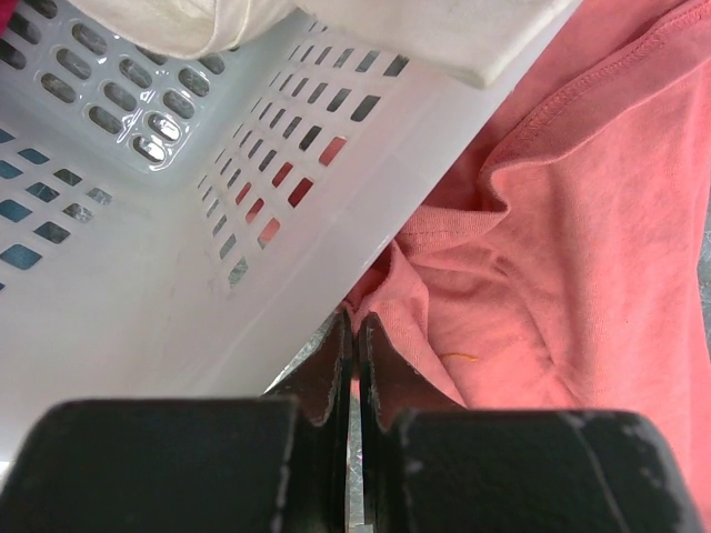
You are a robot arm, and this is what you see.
- point 381,369 depth from viewpoint: 3.7 inches
- depth at point 622,132: 7.3 inches
- point 120,142 distance from lens: 6.5 inches
- camera depth of point 419,33: 3.1 inches
